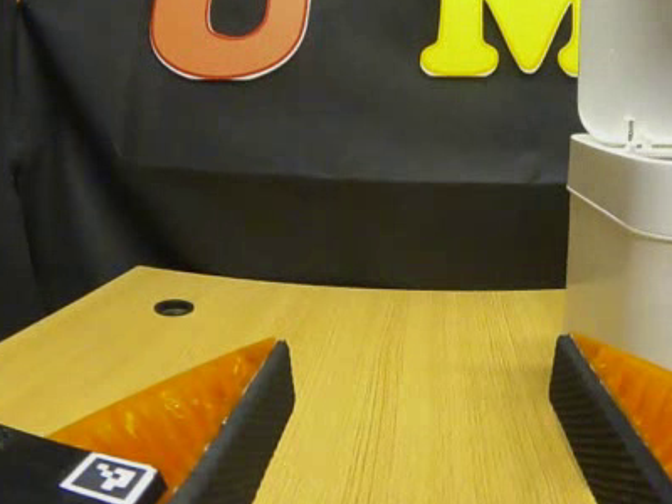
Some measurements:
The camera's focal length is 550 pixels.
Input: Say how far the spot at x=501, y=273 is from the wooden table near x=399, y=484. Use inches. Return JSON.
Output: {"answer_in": 17.7}
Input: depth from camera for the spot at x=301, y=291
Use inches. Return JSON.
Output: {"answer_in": 28.4}
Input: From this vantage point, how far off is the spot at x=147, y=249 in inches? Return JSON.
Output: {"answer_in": 33.0}
